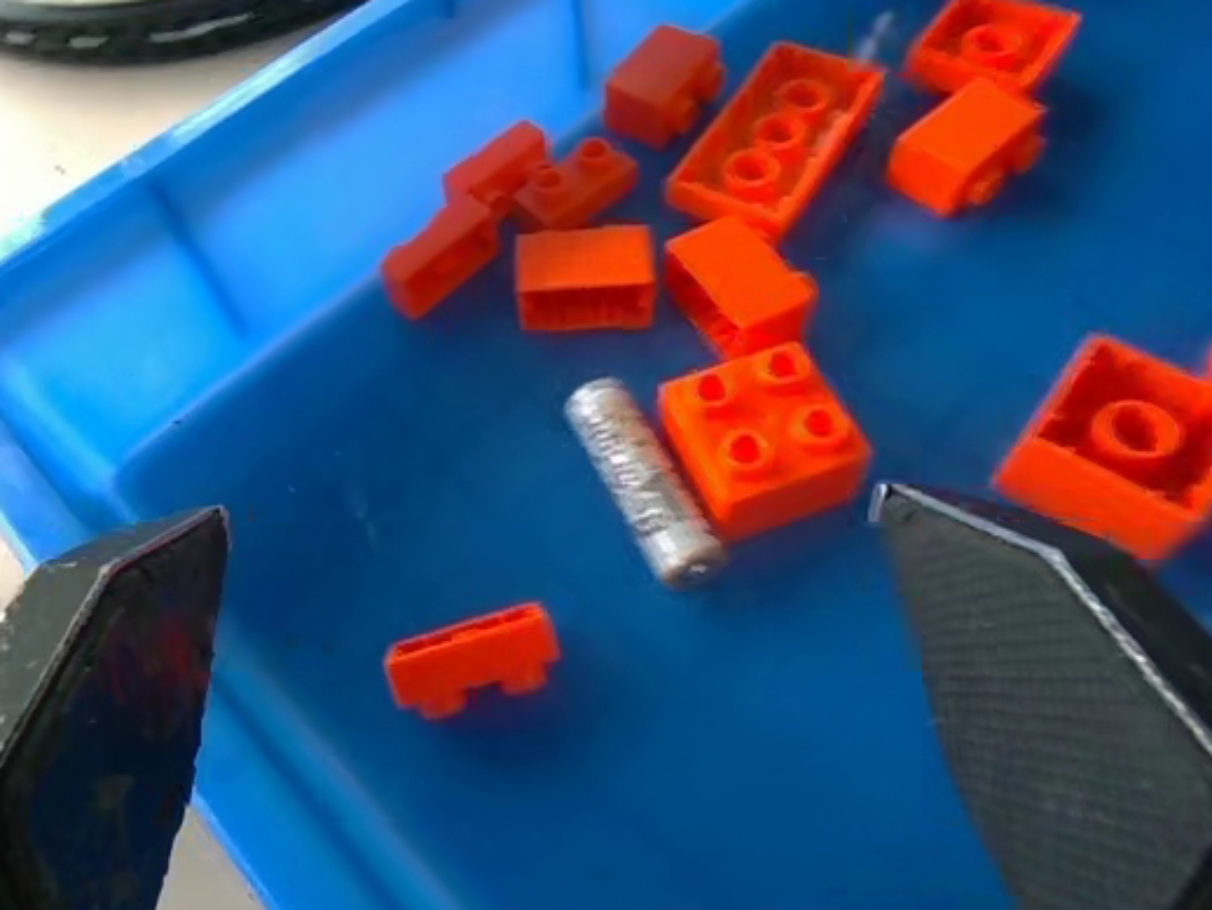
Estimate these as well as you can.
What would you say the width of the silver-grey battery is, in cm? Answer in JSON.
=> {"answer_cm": 1.3}
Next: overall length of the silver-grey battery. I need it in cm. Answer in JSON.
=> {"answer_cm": 4.8}
